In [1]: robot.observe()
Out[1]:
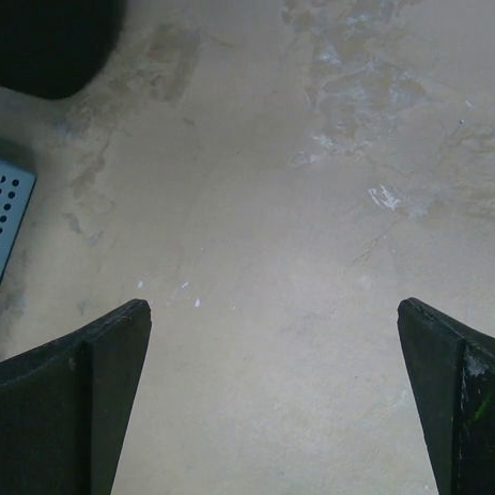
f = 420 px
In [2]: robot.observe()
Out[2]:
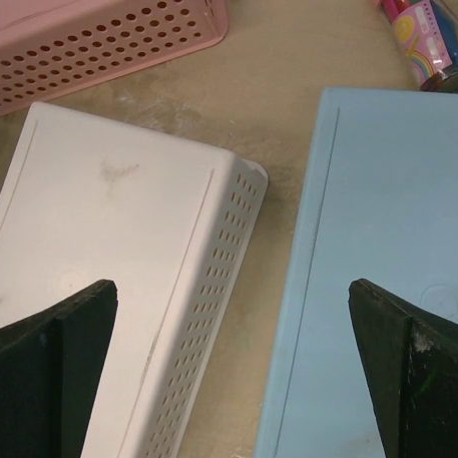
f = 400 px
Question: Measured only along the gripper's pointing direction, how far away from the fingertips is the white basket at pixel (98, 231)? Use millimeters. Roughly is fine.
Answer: 115 mm

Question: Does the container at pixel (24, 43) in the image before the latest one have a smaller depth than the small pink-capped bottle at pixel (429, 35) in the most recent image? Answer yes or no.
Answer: no

